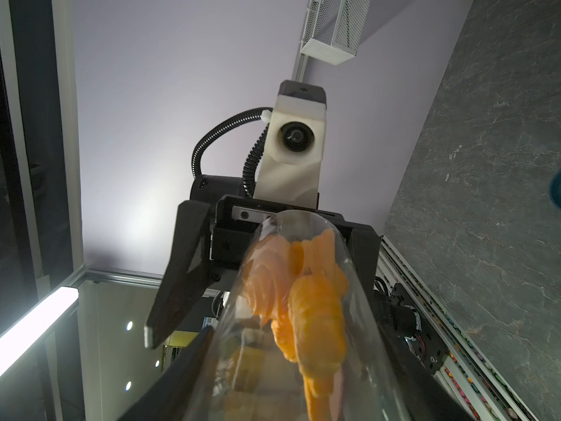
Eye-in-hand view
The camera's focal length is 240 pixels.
I'd like the distance from the camera to the bright light tube at (18, 335). Give it in meters.
Answer: 0.541
The surface at (121, 110) is how far from the camera in meters?
Answer: 0.629
Give me the range from the camera to the surface at (442, 65). Give it in meters.
Answer: 0.598
Checking: how far is the surface at (502, 278) from my camera right now in meters?
Answer: 0.374
With the surface at (528, 339) as zero, what's the depth of the surface at (393, 95) in meters?
Answer: 0.297
Hey, which is nearer the camera, the surface at (457, 192) or the surface at (502, 246)?
Answer: surface at (502, 246)
Find the distance between the surface at (121, 110) and the surface at (528, 339). Give it in meters.
Answer: 0.929
dist the bright light tube at (18, 335) to the surface at (442, 65) in meters?
Answer: 1.160
